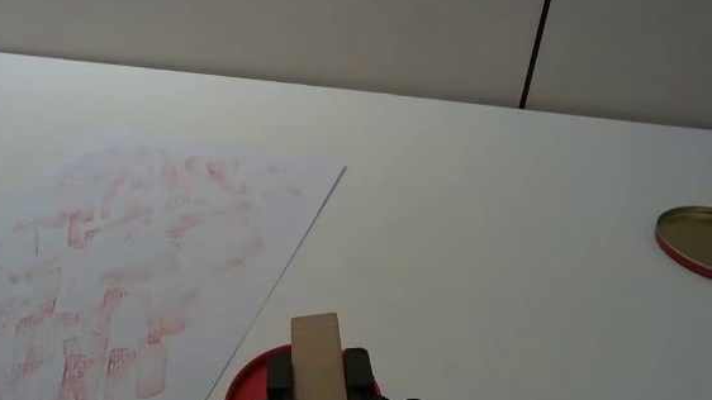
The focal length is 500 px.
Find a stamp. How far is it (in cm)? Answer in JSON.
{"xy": [319, 381], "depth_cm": 15.6}
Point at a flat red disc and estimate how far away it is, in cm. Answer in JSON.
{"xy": [245, 381], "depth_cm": 21.1}
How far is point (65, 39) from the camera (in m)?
0.551
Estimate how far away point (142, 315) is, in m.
0.249
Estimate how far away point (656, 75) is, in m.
0.410
